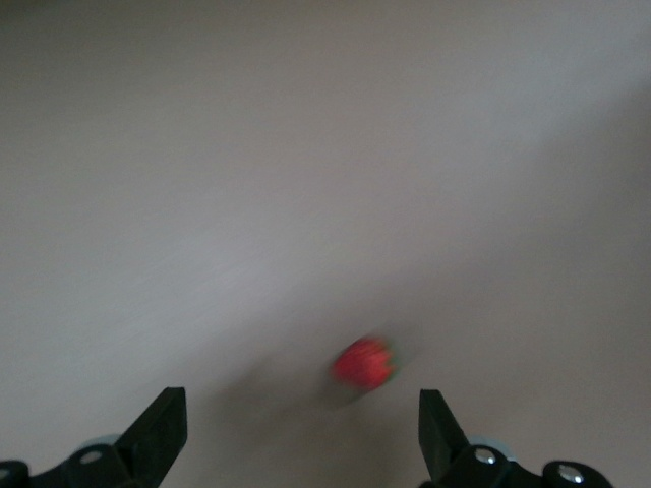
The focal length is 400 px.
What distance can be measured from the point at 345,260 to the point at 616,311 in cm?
21.9

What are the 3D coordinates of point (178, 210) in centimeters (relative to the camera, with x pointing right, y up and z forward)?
(-9.9, 2.5, 25.9)

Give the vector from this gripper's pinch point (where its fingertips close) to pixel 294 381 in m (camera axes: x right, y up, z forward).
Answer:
(-0.012, -0.023, 0.088)

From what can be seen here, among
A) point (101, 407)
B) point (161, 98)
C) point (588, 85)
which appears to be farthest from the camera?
point (588, 85)

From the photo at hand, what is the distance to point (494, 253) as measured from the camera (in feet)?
0.962

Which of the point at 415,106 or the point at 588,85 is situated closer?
the point at 415,106

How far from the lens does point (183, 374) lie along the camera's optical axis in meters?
0.242

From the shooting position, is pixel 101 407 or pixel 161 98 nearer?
pixel 101 407

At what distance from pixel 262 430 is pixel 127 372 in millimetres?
90

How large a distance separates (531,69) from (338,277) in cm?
24.5

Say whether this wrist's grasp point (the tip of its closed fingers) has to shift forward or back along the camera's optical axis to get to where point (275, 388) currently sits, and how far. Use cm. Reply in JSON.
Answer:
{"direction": "forward", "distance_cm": 8.5}

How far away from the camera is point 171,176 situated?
26.2cm

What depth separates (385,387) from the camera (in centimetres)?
26.2

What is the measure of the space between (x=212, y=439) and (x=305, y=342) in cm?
8.1

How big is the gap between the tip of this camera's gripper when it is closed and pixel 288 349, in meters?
0.092

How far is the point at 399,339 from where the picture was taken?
26.9cm

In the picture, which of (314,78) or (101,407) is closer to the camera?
(101,407)

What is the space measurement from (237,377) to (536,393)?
0.688ft

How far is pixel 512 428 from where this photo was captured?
27.2 cm

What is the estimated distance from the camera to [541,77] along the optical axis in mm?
330

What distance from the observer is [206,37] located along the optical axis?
0.931ft

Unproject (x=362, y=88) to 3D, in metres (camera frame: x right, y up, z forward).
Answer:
(0.026, 0.121, 0.298)

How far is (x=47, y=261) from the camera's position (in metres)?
0.240

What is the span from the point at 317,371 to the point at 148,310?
0.114 m

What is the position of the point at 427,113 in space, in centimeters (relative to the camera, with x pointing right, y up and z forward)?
(7.7, 10.5, 30.5)

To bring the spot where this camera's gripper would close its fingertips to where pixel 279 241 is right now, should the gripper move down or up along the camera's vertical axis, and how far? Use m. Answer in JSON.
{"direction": "up", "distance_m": 0.067}

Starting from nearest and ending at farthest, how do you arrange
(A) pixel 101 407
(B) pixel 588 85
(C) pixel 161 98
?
(A) pixel 101 407 → (C) pixel 161 98 → (B) pixel 588 85
